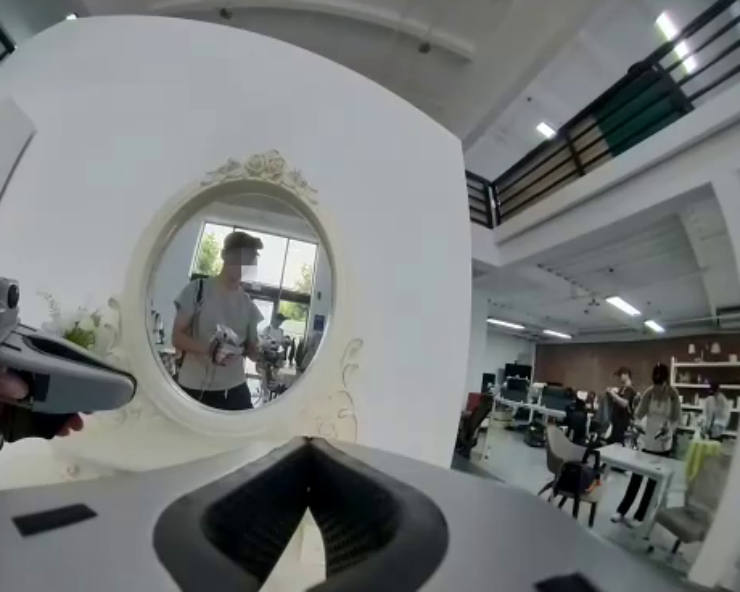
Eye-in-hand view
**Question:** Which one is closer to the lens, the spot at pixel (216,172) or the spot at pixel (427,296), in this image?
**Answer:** spot at pixel (216,172)

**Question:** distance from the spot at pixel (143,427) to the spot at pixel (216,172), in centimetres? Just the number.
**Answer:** 63.9

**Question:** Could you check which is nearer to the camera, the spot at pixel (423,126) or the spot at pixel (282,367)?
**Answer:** spot at pixel (282,367)

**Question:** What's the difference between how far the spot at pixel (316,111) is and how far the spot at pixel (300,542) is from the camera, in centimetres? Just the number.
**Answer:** 35.7

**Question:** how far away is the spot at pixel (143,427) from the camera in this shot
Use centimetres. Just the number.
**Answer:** 34.1

